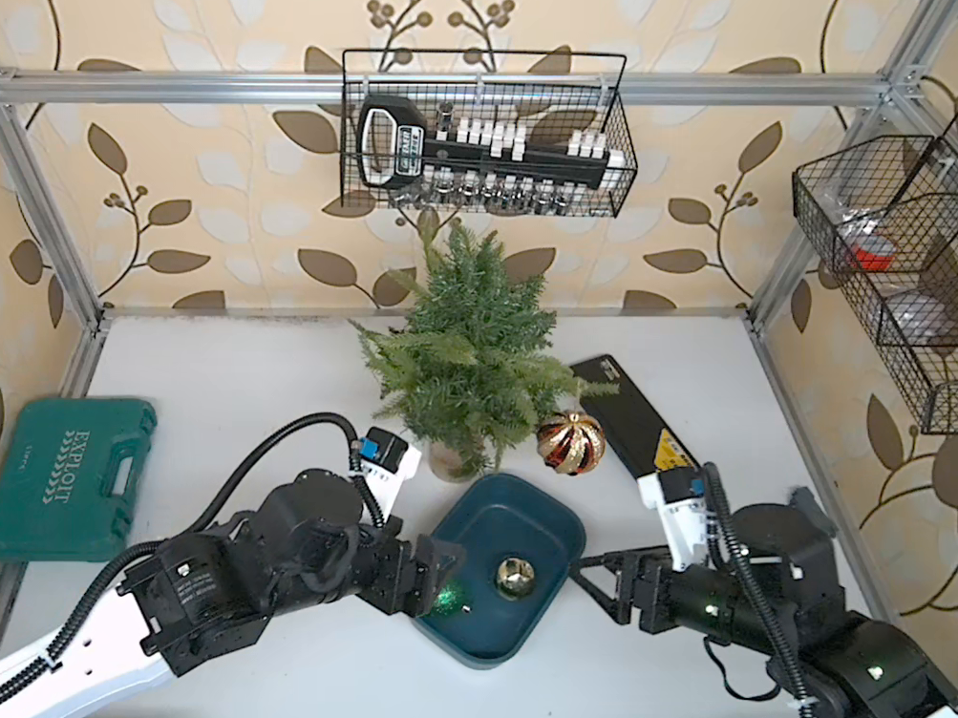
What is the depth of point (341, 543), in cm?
50.4
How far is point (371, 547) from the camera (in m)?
0.566
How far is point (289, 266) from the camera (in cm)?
120.1
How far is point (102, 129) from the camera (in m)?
1.012
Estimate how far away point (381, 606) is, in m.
0.590
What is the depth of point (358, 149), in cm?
87.0
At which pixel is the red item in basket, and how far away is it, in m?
(864, 261), 0.833 m
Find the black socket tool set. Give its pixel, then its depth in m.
(403, 144), 0.859 m
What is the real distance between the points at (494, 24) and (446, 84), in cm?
9.1
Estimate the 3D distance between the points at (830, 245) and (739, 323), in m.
0.437
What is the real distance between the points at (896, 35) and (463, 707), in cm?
99.9
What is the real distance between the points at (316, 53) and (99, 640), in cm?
76.2
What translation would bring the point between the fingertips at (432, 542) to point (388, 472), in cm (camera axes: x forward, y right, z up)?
-8.6, -4.3, 7.9
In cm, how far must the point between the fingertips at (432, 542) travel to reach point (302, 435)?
16.4
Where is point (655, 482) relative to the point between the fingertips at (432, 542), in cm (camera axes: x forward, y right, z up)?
-2.4, 20.7, 6.2
